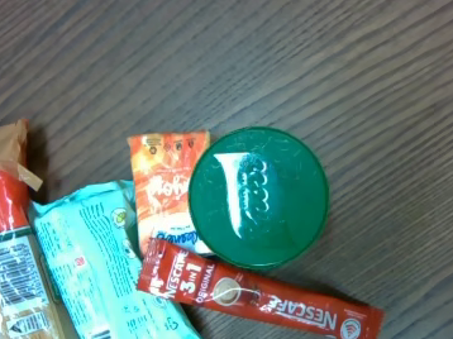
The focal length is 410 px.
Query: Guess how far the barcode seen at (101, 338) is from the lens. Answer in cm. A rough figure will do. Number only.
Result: 26
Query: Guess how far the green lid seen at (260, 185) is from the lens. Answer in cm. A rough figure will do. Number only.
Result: 19
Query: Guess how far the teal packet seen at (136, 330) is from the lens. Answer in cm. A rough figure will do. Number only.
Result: 26
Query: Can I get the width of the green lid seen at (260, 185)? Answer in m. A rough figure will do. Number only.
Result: 0.06
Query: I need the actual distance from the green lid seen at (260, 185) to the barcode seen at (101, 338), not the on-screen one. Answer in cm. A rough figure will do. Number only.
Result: 16
